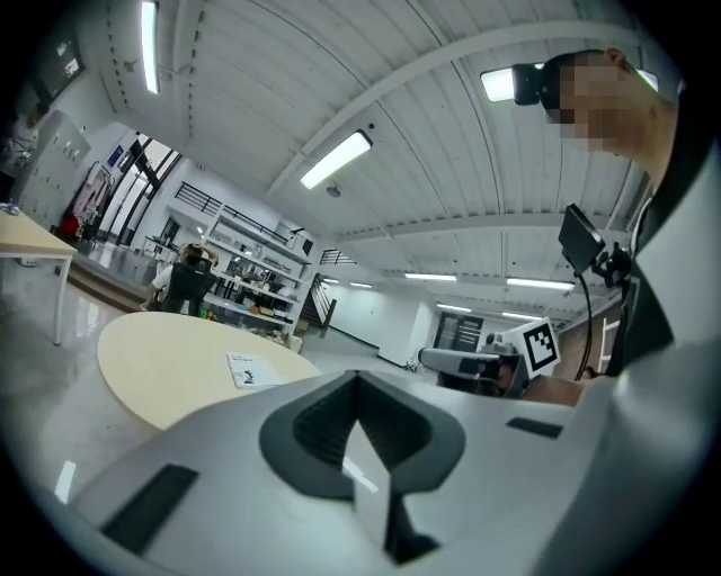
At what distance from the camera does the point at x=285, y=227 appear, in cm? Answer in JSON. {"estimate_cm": 815.4}
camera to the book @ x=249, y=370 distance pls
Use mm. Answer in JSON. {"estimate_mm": 564}
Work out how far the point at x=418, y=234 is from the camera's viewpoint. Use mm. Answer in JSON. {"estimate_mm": 2580}
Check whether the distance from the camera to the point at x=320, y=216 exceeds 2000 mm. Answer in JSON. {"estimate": true}
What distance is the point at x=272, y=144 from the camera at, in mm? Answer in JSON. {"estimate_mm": 1772}
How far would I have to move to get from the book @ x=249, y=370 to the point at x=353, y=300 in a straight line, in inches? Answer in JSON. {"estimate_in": 239.4}
